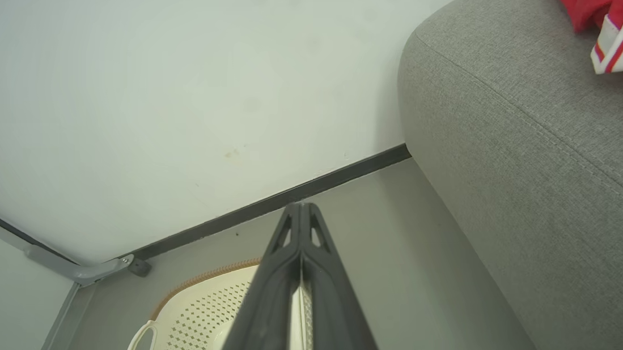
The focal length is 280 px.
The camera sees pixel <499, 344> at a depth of 14.3 in.
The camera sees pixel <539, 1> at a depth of 11.1 in.
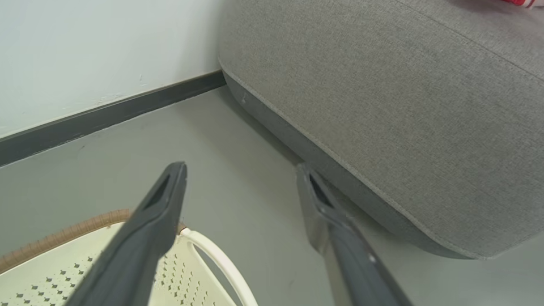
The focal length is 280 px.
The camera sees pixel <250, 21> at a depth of 16.8 in.
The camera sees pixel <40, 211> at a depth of 13.4 in.
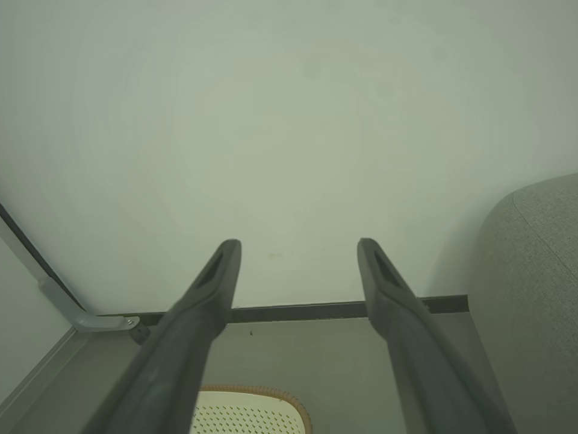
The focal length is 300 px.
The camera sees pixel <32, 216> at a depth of 29.3 in.
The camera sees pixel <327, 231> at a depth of 22.6 in.
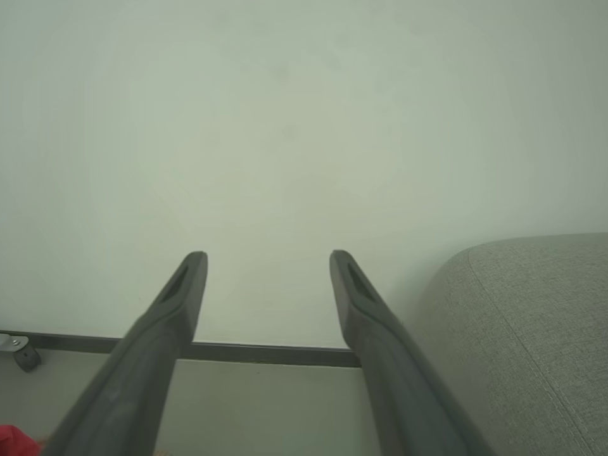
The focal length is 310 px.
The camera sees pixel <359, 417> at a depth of 20.3 in.
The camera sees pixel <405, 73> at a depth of 15.1 in.
